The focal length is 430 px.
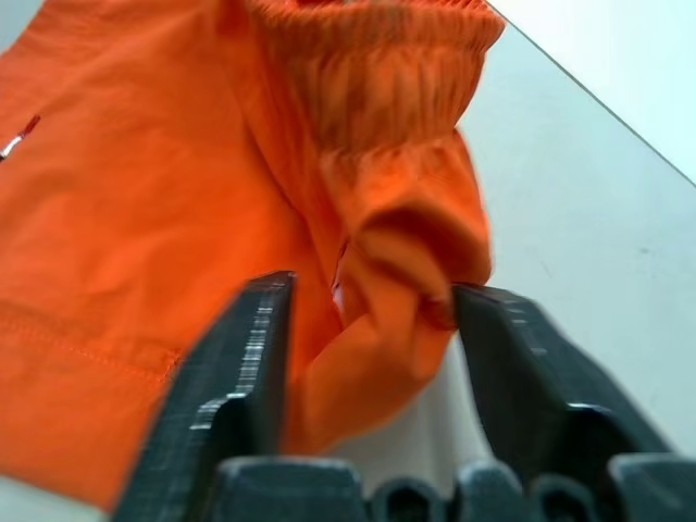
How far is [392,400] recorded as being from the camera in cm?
9.6

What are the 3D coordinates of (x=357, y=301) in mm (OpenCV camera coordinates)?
(3, 9, 94)

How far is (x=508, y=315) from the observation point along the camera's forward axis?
73 mm

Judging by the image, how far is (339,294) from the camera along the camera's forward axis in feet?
0.333

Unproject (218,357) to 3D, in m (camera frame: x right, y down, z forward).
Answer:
(-0.018, 0.014, 0.063)

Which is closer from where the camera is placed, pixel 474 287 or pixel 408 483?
pixel 408 483

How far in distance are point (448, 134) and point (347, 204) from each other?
0.031 metres

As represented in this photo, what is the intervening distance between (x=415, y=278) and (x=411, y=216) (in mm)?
13

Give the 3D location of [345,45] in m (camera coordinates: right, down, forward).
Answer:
(0.001, -0.042, 0.083)

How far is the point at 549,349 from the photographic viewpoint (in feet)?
0.218

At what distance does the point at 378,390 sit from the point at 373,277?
0.98 inches

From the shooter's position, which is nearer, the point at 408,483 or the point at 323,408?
the point at 408,483

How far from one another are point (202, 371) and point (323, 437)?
0.159 feet

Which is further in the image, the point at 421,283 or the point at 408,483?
the point at 421,283

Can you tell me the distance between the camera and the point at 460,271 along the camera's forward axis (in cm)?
9.8

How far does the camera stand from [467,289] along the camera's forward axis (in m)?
0.087

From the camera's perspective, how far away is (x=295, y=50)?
3.36 inches

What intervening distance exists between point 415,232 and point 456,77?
0.120 feet

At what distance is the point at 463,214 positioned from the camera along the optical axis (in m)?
0.093

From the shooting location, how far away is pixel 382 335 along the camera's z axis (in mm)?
87

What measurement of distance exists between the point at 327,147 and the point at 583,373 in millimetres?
65
